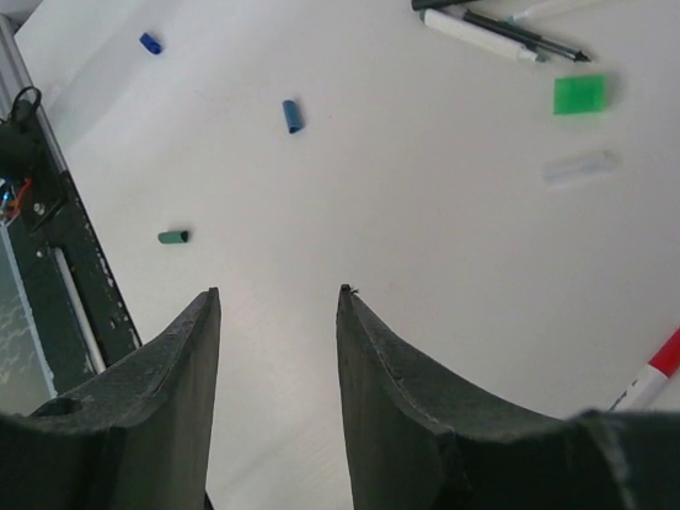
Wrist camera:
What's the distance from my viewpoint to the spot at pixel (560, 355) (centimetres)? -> That's 35.6 cm.
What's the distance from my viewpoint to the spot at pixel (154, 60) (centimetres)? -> That's 58.5 cm.
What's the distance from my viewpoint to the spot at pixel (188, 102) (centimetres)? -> That's 54.6 cm.
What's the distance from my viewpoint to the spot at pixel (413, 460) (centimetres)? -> That's 6.4 cm.
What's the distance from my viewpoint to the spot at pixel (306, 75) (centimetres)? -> That's 48.8 cm.
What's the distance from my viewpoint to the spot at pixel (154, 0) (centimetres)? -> That's 60.8 cm.
